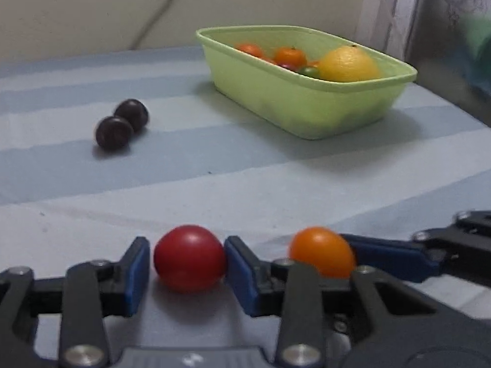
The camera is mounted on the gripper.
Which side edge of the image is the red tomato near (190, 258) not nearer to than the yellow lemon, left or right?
right
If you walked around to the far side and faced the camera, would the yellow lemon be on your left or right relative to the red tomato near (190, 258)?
left
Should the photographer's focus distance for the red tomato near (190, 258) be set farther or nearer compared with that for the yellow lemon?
nearer
